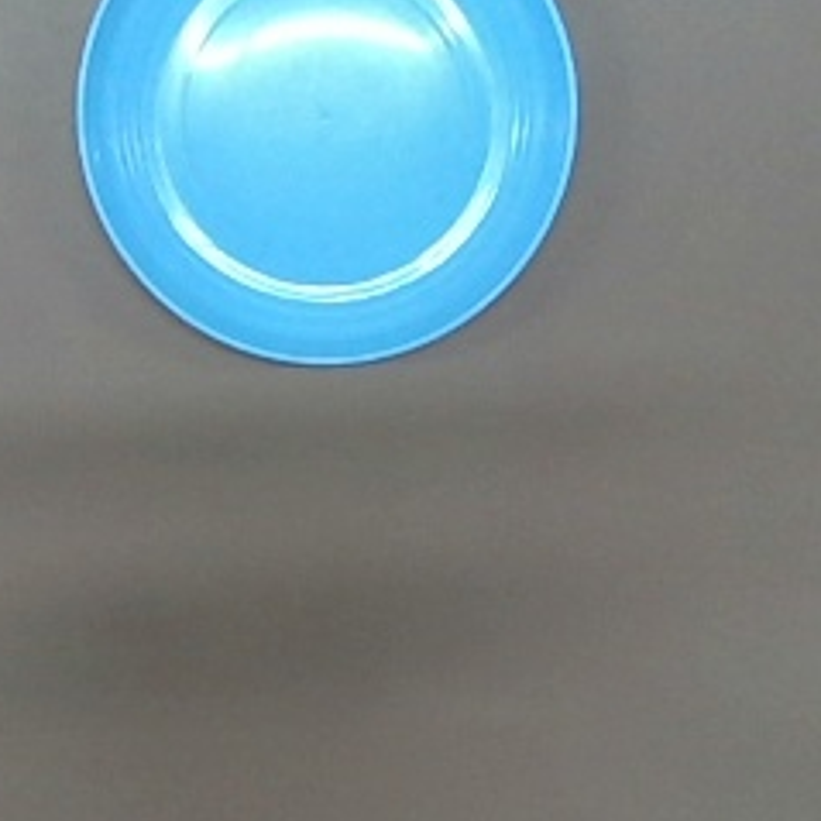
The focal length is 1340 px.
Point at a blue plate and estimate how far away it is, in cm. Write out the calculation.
Position in the image: (328, 70)
Edges: (80, 109), (575, 109)
Span in pixels = 575 - 80 = 495 px
True span: about 19.6 cm
Depth = focal length * true span / span in pixels = 1340 * 19.6 / 495 = 53.1 cm
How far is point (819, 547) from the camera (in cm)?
58.7
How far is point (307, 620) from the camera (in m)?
0.586
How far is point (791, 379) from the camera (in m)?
0.572
